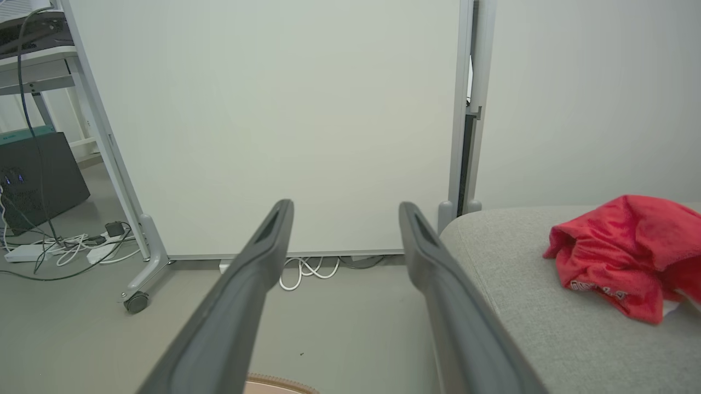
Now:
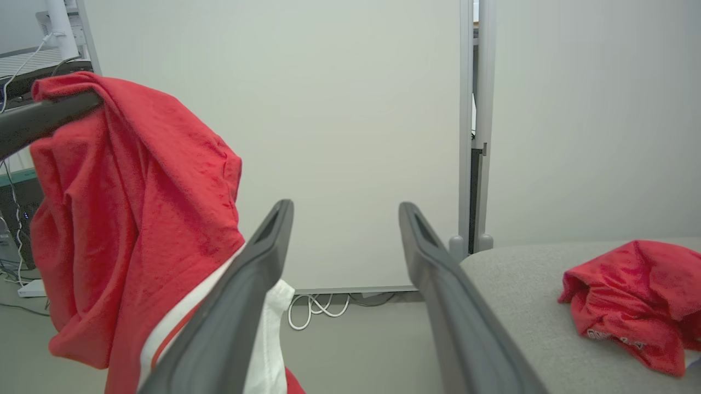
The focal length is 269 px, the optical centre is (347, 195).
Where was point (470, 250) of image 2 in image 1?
[458, 213]
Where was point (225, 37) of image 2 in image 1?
out of view
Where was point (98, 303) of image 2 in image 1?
moved
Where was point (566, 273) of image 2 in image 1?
[553, 228]
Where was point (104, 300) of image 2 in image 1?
moved
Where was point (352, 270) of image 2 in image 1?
[343, 234]
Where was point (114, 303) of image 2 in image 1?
moved
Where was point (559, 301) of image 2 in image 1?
[545, 256]
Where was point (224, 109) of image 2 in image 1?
[208, 63]
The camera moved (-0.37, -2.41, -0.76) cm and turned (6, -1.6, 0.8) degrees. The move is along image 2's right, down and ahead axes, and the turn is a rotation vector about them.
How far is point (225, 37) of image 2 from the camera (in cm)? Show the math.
Same point in image 1: out of view, so can't triangulate
Estimated depth ≈ 66.2 cm
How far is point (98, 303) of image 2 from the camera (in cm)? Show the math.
Same point in image 1: it moved, so can't triangulate
Estimated depth ≈ 15.3 cm
